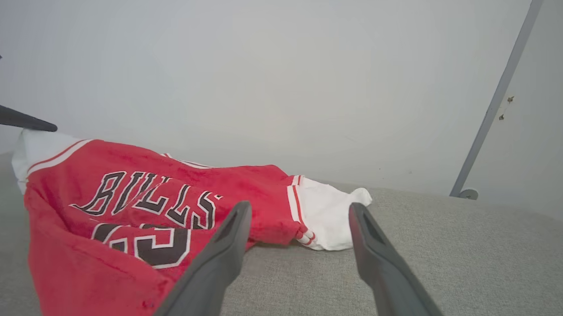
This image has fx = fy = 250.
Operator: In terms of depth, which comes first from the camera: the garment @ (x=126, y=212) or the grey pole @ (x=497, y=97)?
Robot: The garment is the nearer one.
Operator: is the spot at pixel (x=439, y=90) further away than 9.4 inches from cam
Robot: yes
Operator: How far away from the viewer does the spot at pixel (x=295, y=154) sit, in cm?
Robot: About 56.8 centimeters from the camera.
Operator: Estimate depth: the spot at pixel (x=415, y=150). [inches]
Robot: Its depth is about 20.0 inches.
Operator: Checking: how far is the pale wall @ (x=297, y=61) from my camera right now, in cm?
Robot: The pale wall @ (x=297, y=61) sits about 48.4 centimeters away.
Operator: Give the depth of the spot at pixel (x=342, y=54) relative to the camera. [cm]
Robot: It's about 46.3 centimeters away.
